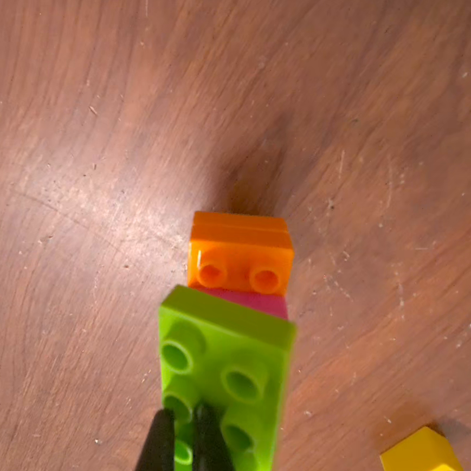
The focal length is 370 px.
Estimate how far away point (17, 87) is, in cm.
13.9
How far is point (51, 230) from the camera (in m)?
0.164
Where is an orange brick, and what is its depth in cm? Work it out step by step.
Location: (243, 251)
Edge pixels: (189, 247), (292, 258)
Apparent size = √((292 − 189)² + (258 − 247)²) = 104 px
Real size ≈ 3.1 cm
Distance = focal length × real size / apparent size = 370 × 3.1 / 104 = 11.0 cm
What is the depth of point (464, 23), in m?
0.116
